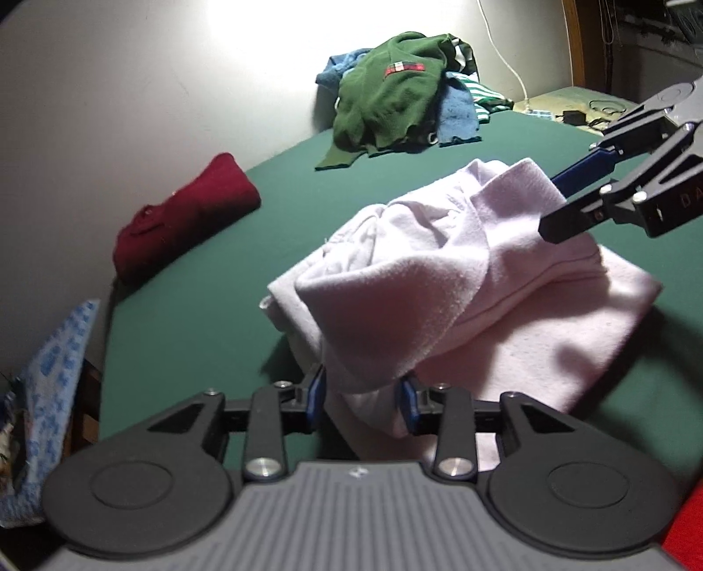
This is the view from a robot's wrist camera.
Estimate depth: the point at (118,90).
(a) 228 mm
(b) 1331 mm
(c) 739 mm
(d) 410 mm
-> d
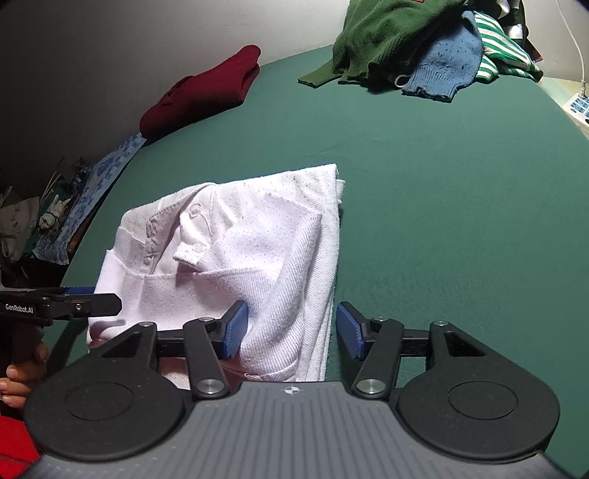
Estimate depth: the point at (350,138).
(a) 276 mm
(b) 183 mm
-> a
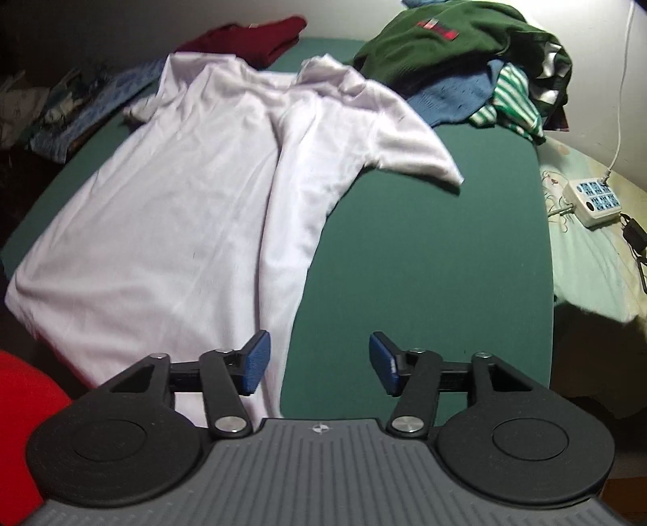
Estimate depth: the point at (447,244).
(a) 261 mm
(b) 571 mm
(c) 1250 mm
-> a
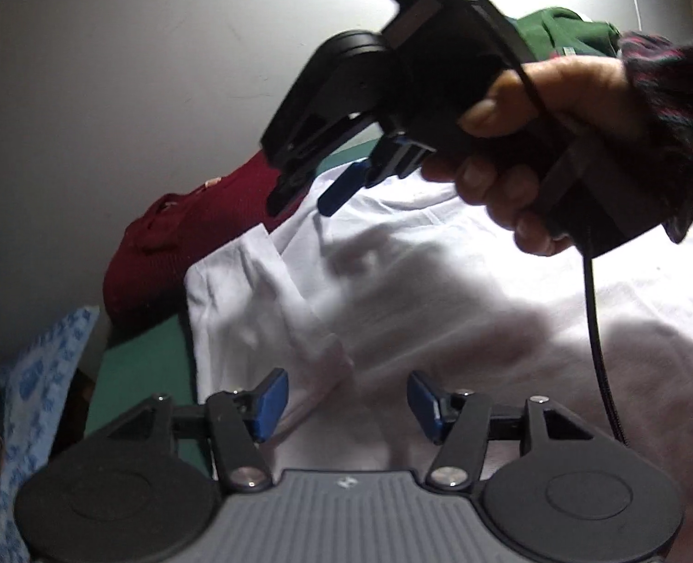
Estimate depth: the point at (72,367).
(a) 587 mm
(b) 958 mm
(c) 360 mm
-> c
